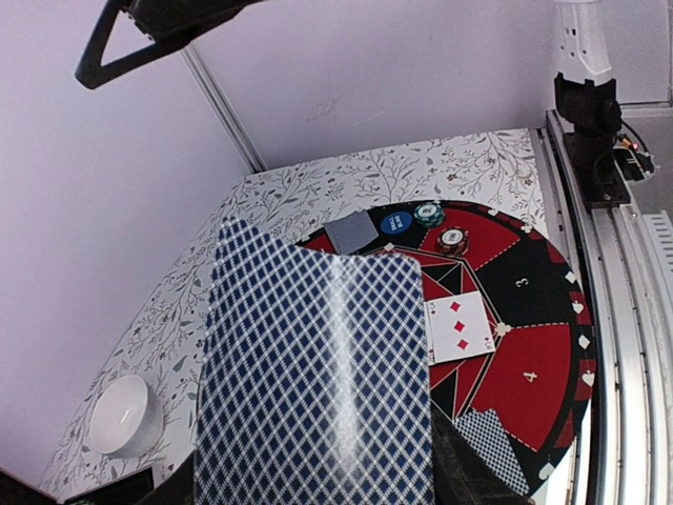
How far away does the surface at (x=149, y=334) sit from the point where this was shot? (Unit: centimetres)

57.3

How far away does the surface at (x=423, y=411) sit from the point where this was shot? (Unit: centimetres)

7.9

How far away does the surface at (x=60, y=47) sit from the point where this was shot? (Unit: centimetres)

47.3

